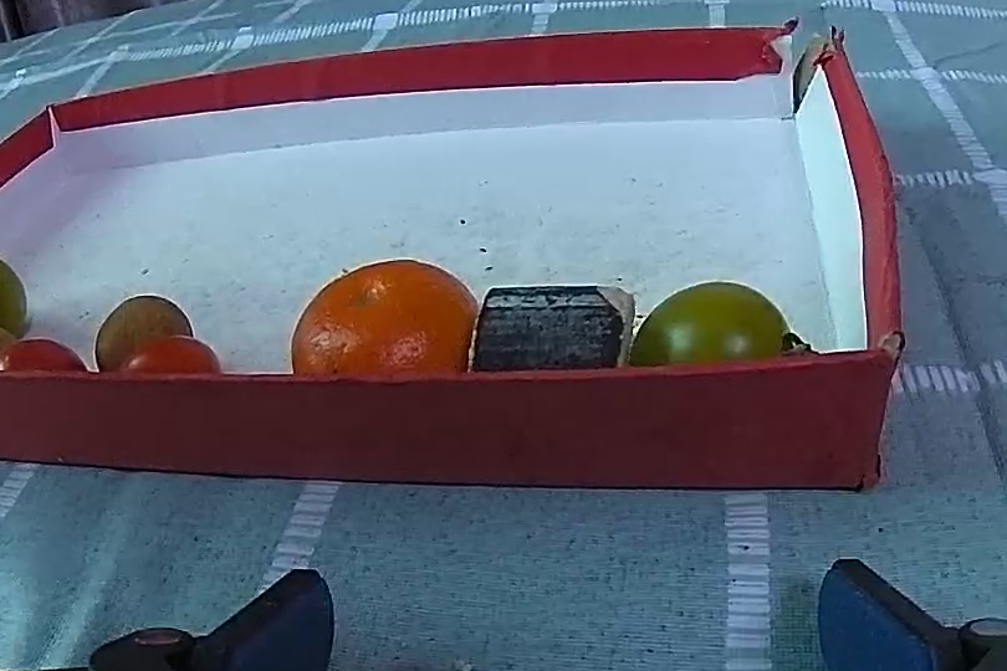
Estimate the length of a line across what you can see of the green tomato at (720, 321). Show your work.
True size ≈ 2.9 cm
Endpoints: (639, 327), (783, 317)
Size in the image = √((783 - 639)² + (327 - 317)²) = 144 px
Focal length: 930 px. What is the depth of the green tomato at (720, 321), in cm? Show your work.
Distance from the camera = focal length × true size / size in the image = 930 × 2.9 / 144 = 18.7 cm
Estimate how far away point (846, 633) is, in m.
0.119
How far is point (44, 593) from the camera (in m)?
0.176
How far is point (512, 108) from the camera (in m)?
0.333
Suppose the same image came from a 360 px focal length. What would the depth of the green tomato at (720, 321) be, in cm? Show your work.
Distance from the camera = focal length × true size / size in the image = 360 × 2.9 / 144 = 7.2 cm
